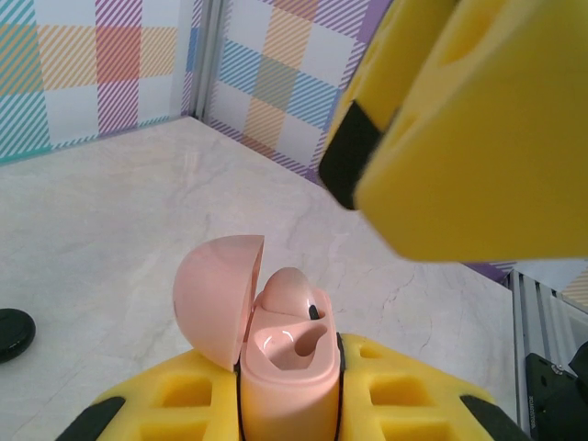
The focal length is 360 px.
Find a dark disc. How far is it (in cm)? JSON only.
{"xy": [15, 333], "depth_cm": 30.0}
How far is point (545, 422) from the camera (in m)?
0.397
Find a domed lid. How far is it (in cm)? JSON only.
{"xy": [216, 296], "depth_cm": 6.7}
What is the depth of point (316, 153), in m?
0.762
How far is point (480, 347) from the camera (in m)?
0.474
